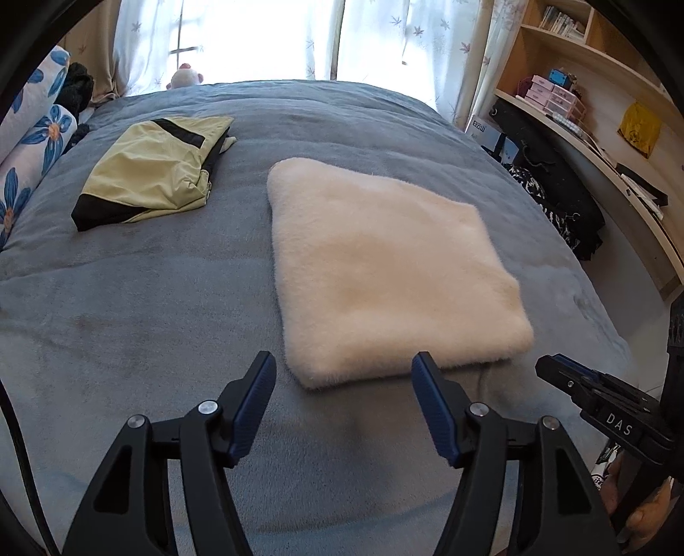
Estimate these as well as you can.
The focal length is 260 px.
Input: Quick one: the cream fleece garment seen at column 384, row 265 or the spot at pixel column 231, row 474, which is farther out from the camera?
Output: The cream fleece garment seen at column 384, row 265.
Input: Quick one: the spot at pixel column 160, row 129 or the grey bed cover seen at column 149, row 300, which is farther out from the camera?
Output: The spot at pixel column 160, row 129.
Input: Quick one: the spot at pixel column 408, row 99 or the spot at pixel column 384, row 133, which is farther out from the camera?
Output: The spot at pixel column 408, row 99.
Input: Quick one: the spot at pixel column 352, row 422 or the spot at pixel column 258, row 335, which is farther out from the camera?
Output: The spot at pixel column 258, row 335.
